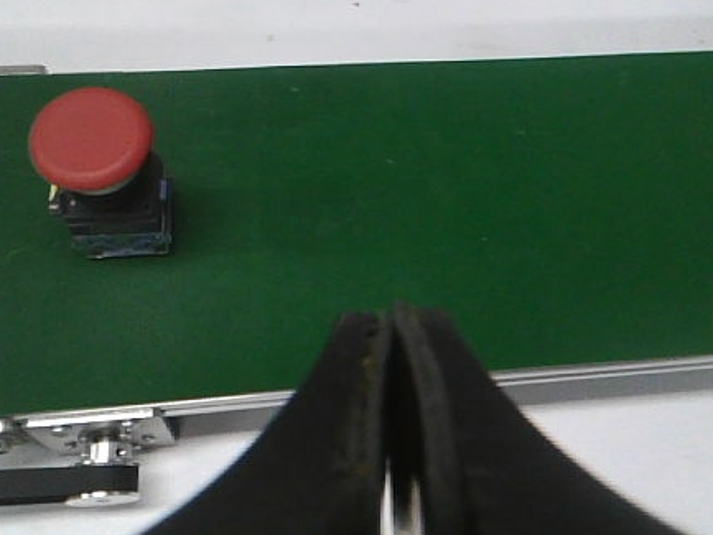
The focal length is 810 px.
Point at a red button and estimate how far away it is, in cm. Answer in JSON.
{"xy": [91, 137], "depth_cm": 26.1}
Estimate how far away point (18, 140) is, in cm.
33.9
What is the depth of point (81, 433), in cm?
30.4
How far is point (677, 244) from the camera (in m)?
0.347
